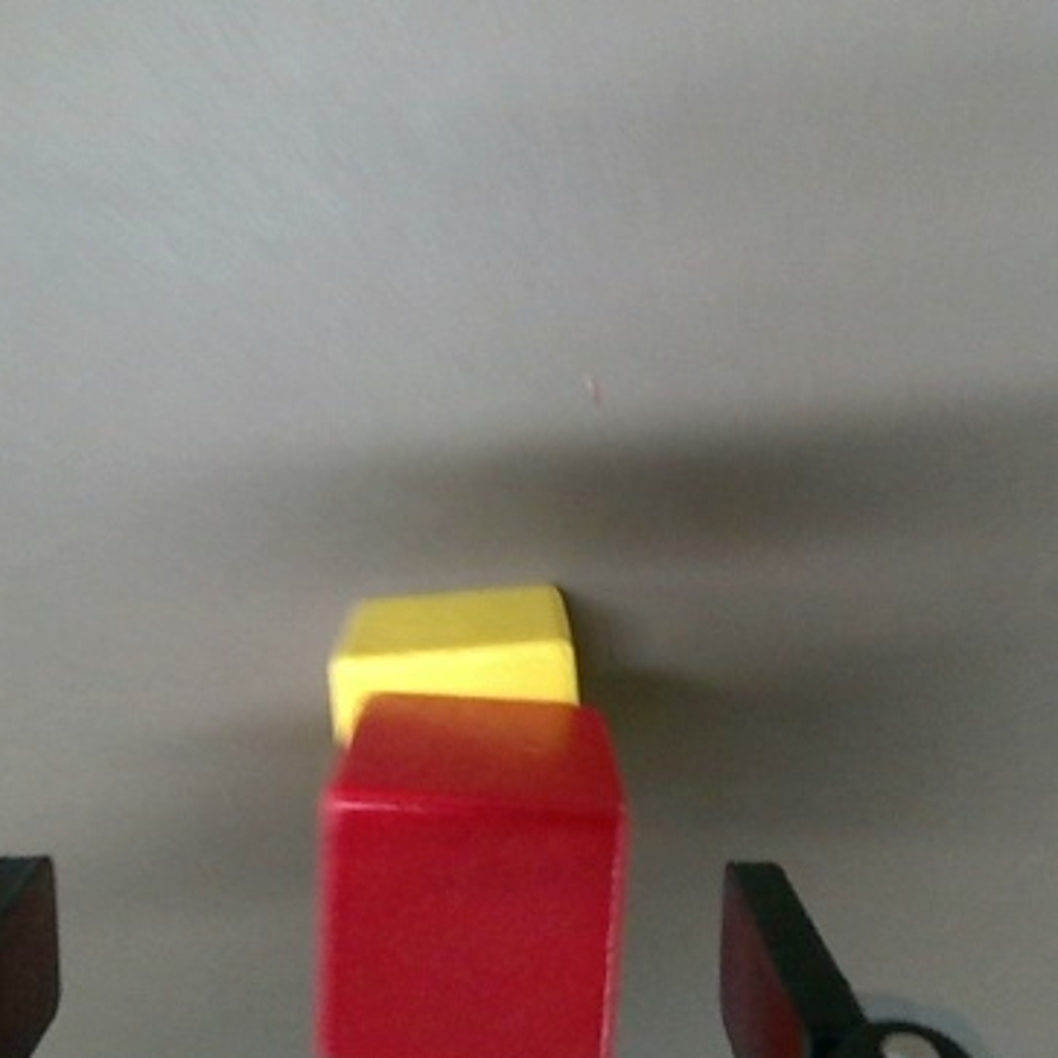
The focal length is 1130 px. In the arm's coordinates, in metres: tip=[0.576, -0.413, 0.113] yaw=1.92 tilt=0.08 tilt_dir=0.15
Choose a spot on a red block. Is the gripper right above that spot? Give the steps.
Red block: at (476, 826)
Where the gripper would land: (404, 803)
Error right in the picture ≈ 0.012 m
Error up in the picture ≈ -0.003 m
Picture right, in the arm's axes = (cos(yaw), sin(yaw)) = (cos(1.92), sin(1.92)) = (-0.342, 0.940)
Picture up, in the arm's axes = (-sin(yaw), cos(yaw)) = (-0.940, -0.342)
Move = error right * picture right + error up * picture up = 0.012 * (-0.342, 0.940) + (-0.003) * (-0.940, -0.342) = (-0.001, 0.012) m
Goal = tip + move = (0.576, -0.413) + (-0.001, 0.012) = (0.575, -0.401) m
Length of the move = sqrt((-0.001)^2 + 0.012^2) = 0.012 m
Lined up (within 0.02 m)? 0.012 < 0.02, so yes
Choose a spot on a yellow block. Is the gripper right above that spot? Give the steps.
Yellow block: at (496, 642)
Where the gripper would land: (404, 803)
Error right in the picture ≈ 0.016 m
Error up in the picture ≈ 0.010 m
Picture right, in the arm's axes = (cos(yaw), sin(yaw)) = (cos(1.92), sin(1.92)) = (-0.342, 0.940)
Picture up, in the arm's axes = (-sin(yaw), cos(yaw)) = (-0.940, -0.342)
Move = error right * picture right + error up * picture up = 0.016 * (-0.342, 0.940) + 0.010 * (-0.940, -0.342) = (-0.015, 0.012) m
Goal = tip + move = (0.576, -0.413) + (-0.015, 0.012) = (0.561, -0.401) m
Length of the move = sqrt((-0.015)^2 + 0.012^2) = 0.019 m
Lined up (within 0.02 m)? 0.019 < 0.02, so yes
